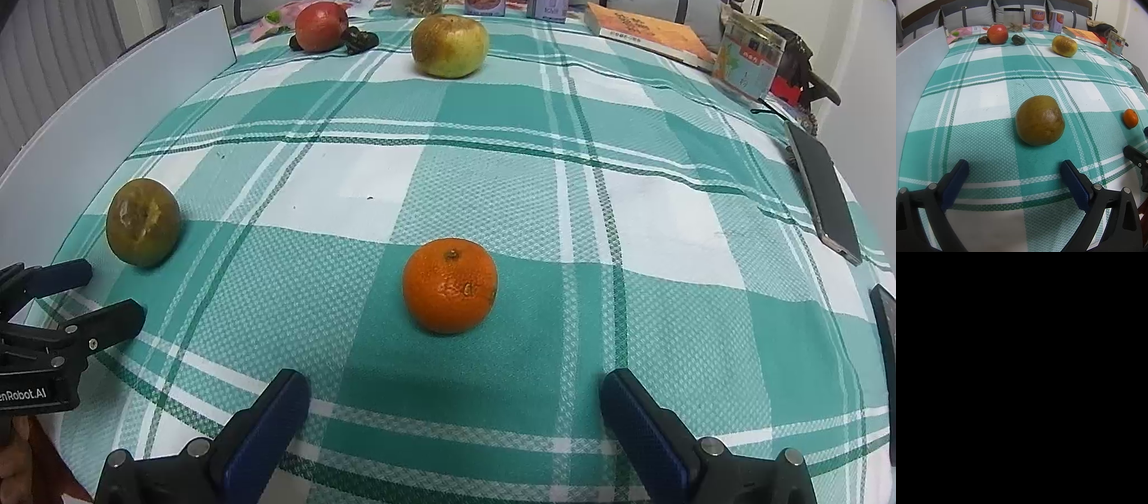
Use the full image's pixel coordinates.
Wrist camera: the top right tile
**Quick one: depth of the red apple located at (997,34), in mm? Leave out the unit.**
251

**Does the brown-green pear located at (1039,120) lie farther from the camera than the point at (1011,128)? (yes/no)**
No

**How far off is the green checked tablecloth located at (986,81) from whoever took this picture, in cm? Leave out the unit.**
18.1

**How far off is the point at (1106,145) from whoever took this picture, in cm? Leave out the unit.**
12.6

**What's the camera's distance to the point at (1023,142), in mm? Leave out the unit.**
125

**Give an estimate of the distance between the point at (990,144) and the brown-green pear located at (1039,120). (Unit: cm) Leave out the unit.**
6.0

